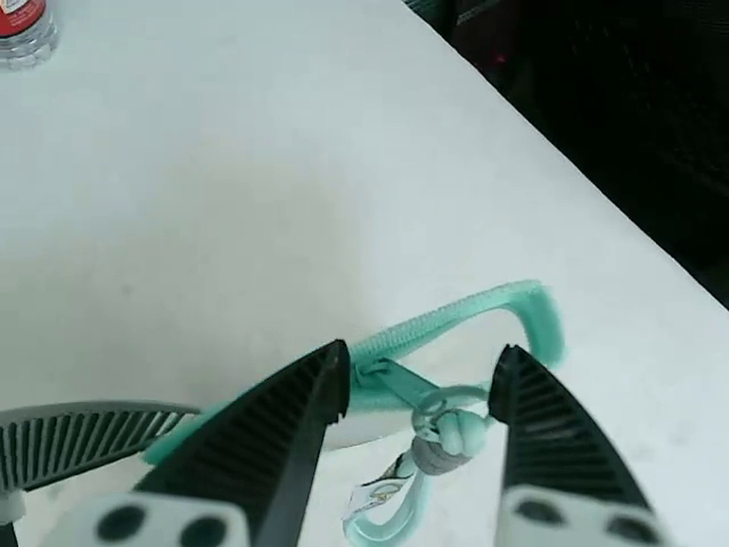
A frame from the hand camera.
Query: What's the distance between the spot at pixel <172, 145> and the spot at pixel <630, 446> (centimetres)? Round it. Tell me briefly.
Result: 40 cm or so.
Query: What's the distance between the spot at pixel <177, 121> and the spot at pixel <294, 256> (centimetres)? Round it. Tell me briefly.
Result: 14 cm or so.
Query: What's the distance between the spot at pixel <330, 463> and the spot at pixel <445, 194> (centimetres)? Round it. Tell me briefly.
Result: 22 cm or so.
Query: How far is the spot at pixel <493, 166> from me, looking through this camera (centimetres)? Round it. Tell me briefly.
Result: It's roughly 43 cm from the lens.
